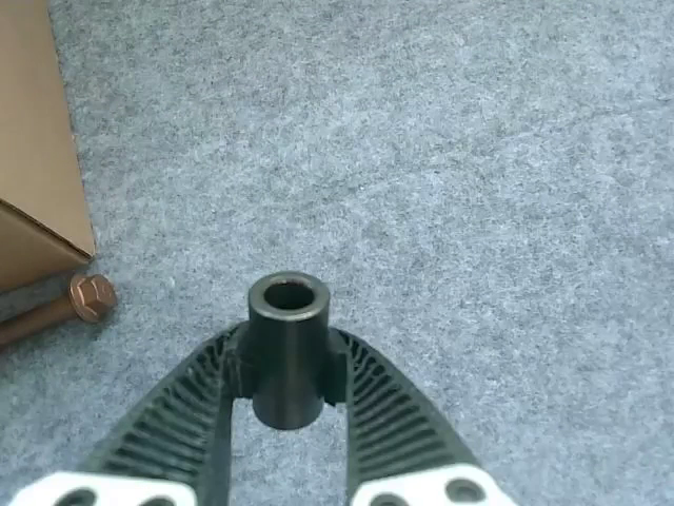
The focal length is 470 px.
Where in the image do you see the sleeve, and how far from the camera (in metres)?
[288, 358], 0.109 metres

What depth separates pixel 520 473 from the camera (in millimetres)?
161

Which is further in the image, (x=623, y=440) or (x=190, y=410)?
(x=623, y=440)

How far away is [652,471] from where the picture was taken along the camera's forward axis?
158 millimetres

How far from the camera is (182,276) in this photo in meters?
0.199

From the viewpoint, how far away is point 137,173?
0.219m

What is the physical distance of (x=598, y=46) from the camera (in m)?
0.222

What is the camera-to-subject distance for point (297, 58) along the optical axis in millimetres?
236

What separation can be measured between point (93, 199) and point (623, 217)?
227mm

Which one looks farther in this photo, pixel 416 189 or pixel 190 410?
pixel 416 189

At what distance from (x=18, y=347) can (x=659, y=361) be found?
0.813 ft

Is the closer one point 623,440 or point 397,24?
point 623,440

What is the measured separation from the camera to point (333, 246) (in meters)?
0.198

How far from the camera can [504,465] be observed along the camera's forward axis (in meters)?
0.163

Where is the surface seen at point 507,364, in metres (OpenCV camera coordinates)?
(0.060, 0.041, 0.175)

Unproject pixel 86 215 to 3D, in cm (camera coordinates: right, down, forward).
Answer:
(-11.4, -1.7, 21.2)

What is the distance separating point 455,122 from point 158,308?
15.1 cm

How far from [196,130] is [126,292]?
0.082 m
